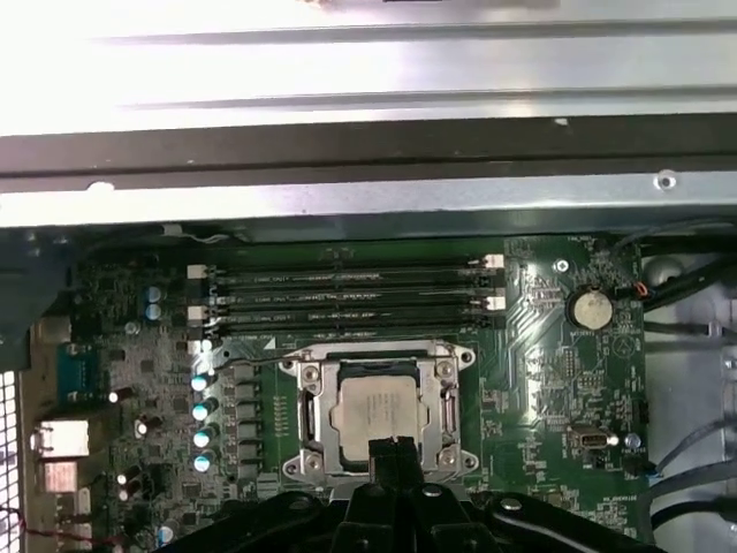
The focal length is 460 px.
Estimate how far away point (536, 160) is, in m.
0.091
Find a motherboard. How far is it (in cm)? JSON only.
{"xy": [249, 365], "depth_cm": 23.4}
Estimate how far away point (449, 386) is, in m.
0.236
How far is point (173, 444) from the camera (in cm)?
24.0
